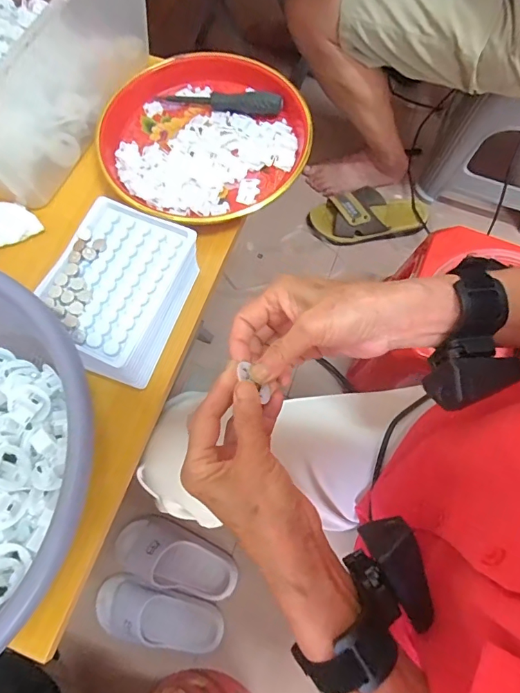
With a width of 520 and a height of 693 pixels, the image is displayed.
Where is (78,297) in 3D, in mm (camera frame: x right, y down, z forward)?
(-146, -40, 348)

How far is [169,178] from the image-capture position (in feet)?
1.50

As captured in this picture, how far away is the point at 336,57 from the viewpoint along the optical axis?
0.74 metres

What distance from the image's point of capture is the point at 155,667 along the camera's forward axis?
29.39 inches

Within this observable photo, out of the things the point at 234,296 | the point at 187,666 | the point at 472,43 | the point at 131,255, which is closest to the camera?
the point at 131,255

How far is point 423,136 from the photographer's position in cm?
116.2

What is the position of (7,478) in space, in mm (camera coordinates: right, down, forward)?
(-188, 99, 324)

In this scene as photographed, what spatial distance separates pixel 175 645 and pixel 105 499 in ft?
1.71

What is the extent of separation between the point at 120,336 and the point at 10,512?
150 millimetres

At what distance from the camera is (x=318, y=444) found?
39.9cm

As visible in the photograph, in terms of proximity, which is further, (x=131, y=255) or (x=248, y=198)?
(x=248, y=198)

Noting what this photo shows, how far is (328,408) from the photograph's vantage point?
422 mm

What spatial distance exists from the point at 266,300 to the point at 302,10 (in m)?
0.62

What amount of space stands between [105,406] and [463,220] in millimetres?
968

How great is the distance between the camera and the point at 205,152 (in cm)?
46.7

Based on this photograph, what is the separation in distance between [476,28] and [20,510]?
0.84 meters

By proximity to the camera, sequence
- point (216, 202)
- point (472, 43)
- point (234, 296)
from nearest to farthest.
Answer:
point (216, 202), point (472, 43), point (234, 296)

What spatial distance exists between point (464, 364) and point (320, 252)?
2.439 ft

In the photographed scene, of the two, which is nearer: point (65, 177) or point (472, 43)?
point (65, 177)

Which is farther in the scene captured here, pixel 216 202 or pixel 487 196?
pixel 487 196

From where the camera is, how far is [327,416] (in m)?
0.41

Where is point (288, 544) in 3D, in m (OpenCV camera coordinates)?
(0.016, 0.110, 0.242)

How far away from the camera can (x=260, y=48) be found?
1.15 meters
